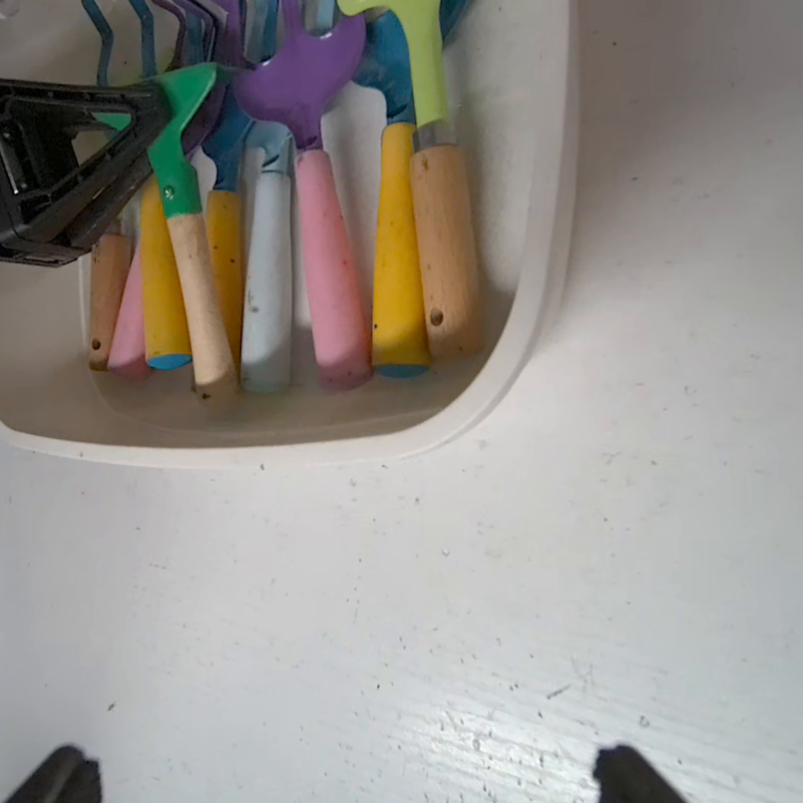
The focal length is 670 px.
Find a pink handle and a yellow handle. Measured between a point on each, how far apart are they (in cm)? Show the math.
Pink handle: pixel (337, 309), depth ≈ 30.4 cm
Yellow handle: pixel (404, 359), depth ≈ 28.7 cm
Difference in the image plane ≈ 3.6 cm
Depth difference = 30.4 - 28.7 = 1.7 cm
Straight-line distance = √(difference in the image plane² + depth difference²) = √(3.6² + 1.7²) = 4.0 cm
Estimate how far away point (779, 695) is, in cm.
22.2
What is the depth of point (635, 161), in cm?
25.3
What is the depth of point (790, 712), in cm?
22.0
